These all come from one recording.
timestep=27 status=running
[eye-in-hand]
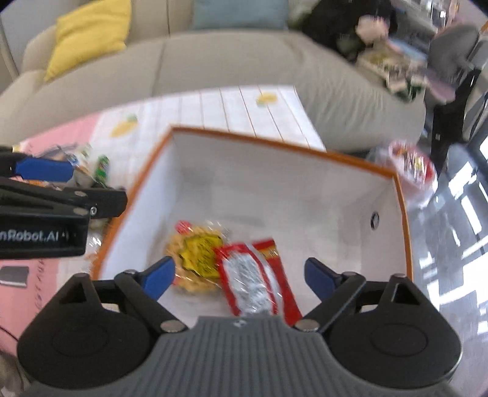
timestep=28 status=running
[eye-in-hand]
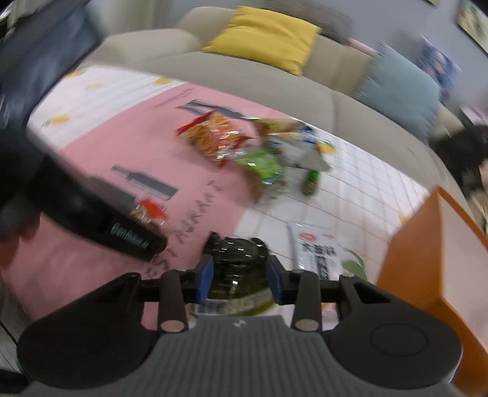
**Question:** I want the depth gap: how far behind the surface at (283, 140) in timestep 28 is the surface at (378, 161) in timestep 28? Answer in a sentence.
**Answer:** Taking the surface at (283, 140) in timestep 28 as the reference, the surface at (378, 161) in timestep 28 is farther away by 8.3 inches.

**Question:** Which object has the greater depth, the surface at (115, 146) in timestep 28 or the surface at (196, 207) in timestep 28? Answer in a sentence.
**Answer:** When the surface at (115, 146) in timestep 28 and the surface at (196, 207) in timestep 28 are compared by camera distance, the farther is the surface at (115, 146) in timestep 28.

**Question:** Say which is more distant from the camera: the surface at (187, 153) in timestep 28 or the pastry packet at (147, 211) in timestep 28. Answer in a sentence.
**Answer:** Checking the surface at (187, 153) in timestep 28 against the pastry packet at (147, 211) in timestep 28, the farther from the camera turns out to be the surface at (187, 153) in timestep 28.

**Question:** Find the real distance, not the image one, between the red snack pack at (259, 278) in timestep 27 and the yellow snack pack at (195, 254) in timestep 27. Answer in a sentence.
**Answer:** The real-world distance between the red snack pack at (259, 278) in timestep 27 and the yellow snack pack at (195, 254) in timestep 27 is approximately 3.2 inches.

